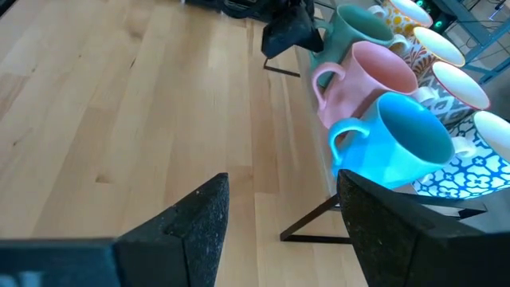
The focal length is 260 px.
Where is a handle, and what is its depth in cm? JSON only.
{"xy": [327, 67], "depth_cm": 29.3}
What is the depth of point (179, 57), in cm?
54.9
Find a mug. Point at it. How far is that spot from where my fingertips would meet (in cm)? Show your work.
Where the fingertips would meet: at (279, 187), depth ≈ 10.9 cm
Mug: at (395, 148), depth ≈ 23.1 cm
Ahead = object depth - fingertip depth = 23.1 - 10.9 = 12.2 cm
Right of the fingertips ≈ 11.6 cm
Down from the fingertips ≈ -1.4 cm
Distance = √(ahead² + right² + down²) = √(12.2² + 11.6² + (-1.4)²) = 16.9 cm
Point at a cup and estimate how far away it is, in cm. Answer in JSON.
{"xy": [362, 84], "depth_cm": 28.2}
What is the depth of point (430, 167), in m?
0.233
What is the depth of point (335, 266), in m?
0.404
